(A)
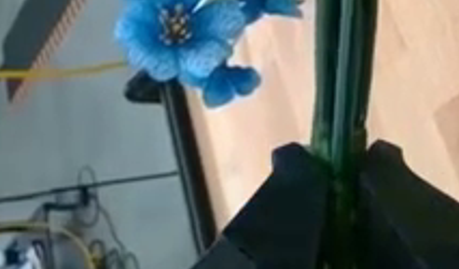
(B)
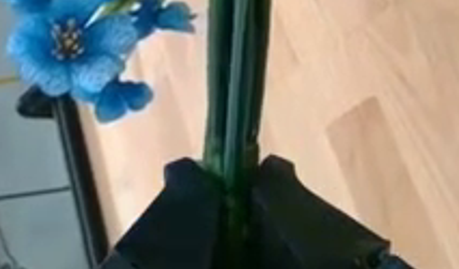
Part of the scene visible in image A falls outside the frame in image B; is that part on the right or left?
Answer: Left
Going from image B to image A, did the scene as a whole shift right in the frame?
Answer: Yes
